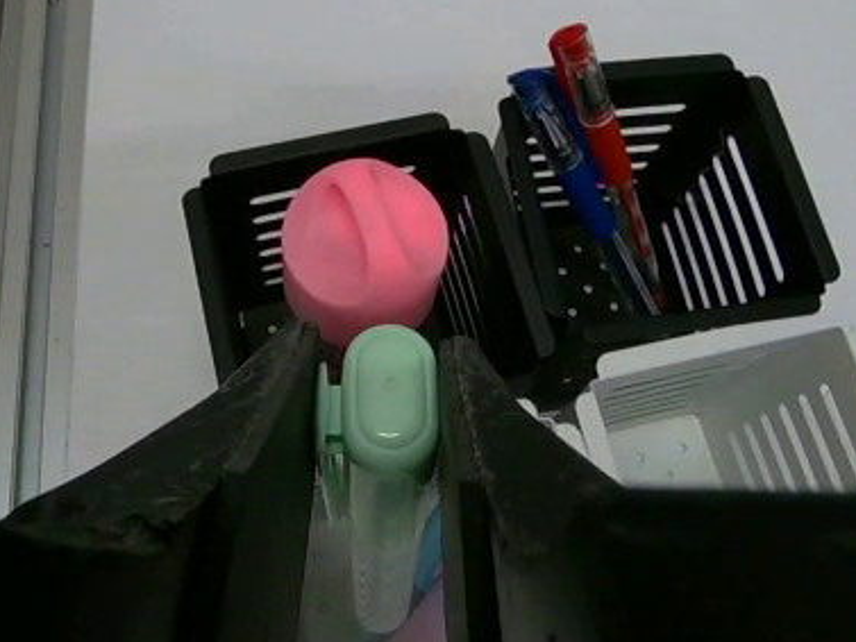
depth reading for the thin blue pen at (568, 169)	27.1 cm.
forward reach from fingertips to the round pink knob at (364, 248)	5.1 cm.
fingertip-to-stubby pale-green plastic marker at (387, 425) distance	2.7 cm.
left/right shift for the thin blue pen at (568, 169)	Right 5.2 cm.
